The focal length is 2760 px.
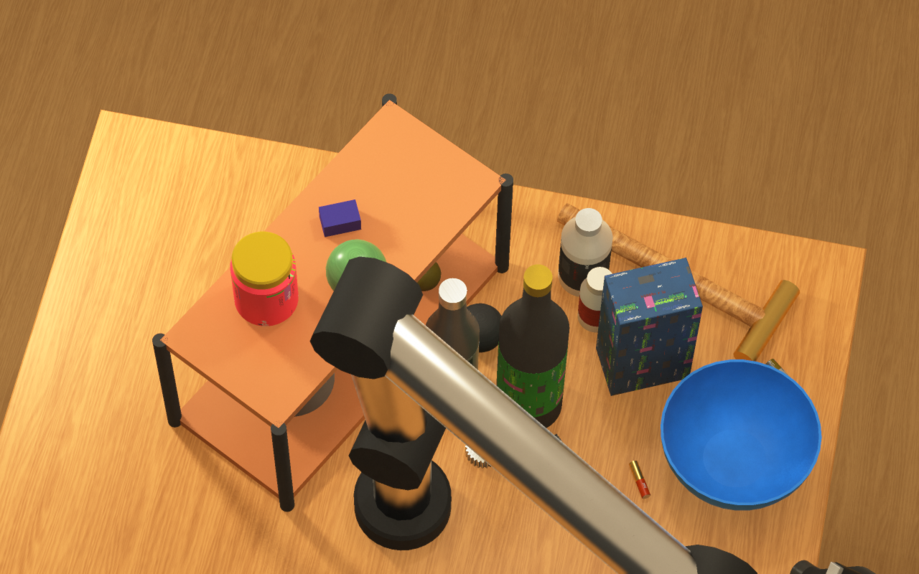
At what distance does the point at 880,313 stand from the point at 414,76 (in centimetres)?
81.4

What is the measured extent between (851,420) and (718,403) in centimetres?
96.3

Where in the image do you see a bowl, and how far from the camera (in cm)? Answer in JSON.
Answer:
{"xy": [740, 434], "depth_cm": 312.4}

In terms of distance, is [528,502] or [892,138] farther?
[892,138]

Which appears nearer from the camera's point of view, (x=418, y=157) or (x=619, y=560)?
(x=619, y=560)

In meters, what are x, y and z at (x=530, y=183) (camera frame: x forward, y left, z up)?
(4.227, -0.108, 0.159)

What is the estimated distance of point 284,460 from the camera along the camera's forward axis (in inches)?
116.50

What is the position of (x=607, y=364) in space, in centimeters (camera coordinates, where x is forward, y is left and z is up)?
(312.2, -16.8, -8.7)

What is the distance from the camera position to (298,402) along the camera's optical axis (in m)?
2.92

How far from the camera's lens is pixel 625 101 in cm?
429.8

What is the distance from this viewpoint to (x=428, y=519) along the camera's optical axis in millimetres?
3037

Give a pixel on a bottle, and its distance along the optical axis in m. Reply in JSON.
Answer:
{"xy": [583, 249], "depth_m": 3.122}

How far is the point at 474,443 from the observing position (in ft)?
8.81

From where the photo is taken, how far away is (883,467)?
4.01 metres

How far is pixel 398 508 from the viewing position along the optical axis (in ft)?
9.86

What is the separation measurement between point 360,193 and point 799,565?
2.059 ft

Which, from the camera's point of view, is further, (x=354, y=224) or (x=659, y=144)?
(x=659, y=144)

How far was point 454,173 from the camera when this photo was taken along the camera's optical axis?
305.2cm

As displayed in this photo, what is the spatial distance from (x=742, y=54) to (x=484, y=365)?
4.355 feet
